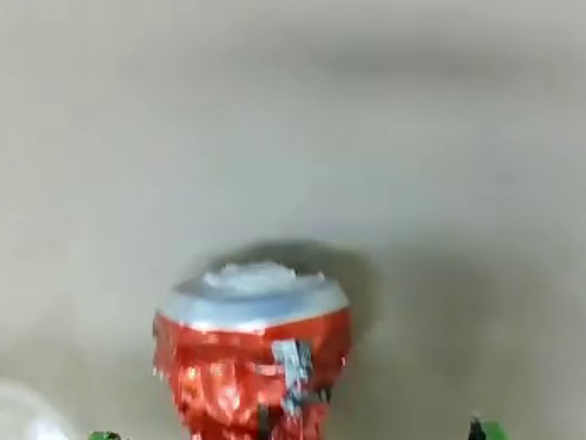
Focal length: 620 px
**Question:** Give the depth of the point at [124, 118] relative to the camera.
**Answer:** The camera is separated from the point at [124, 118] by 0.202 m.

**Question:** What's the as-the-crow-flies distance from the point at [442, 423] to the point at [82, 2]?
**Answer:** The real-world distance between the point at [442, 423] and the point at [82, 2] is approximately 0.191 m.

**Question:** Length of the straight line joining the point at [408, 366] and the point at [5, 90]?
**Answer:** In the real scene, the point at [408, 366] and the point at [5, 90] are separated by 0.172 m, point to point.

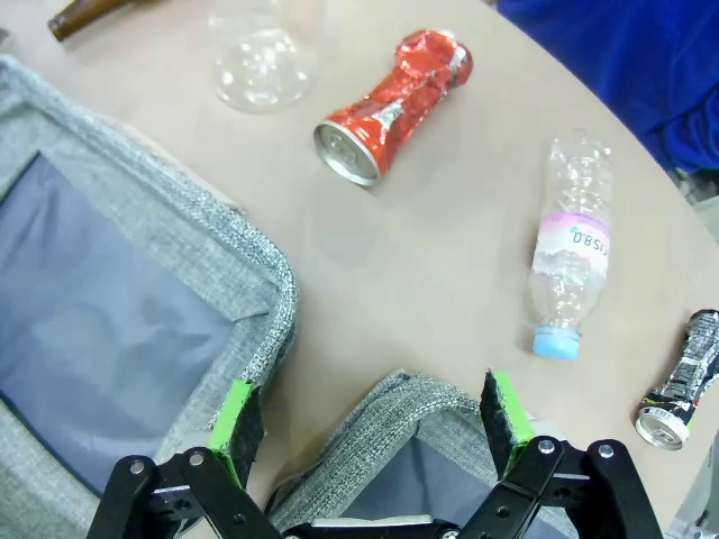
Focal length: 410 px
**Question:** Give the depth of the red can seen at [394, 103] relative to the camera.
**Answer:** The camera is separated from the red can seen at [394, 103] by 0.243 m.

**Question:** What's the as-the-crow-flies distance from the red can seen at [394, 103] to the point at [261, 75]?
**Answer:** The real-world distance between the red can seen at [394, 103] and the point at [261, 75] is approximately 0.111 m.

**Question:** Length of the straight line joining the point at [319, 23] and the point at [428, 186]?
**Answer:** In the real scene, the point at [319, 23] and the point at [428, 186] are separated by 0.168 m, point to point.

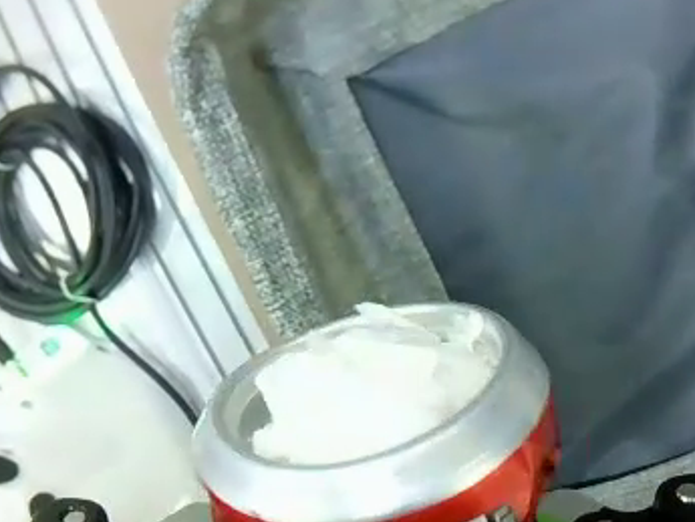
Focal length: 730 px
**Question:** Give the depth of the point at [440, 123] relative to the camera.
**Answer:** The camera is separated from the point at [440, 123] by 0.266 m.

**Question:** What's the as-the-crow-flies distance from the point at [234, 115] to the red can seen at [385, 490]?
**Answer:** The real-world distance between the point at [234, 115] and the red can seen at [385, 490] is approximately 0.147 m.

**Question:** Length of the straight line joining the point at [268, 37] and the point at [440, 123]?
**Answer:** In the real scene, the point at [268, 37] and the point at [440, 123] are separated by 0.071 m, point to point.

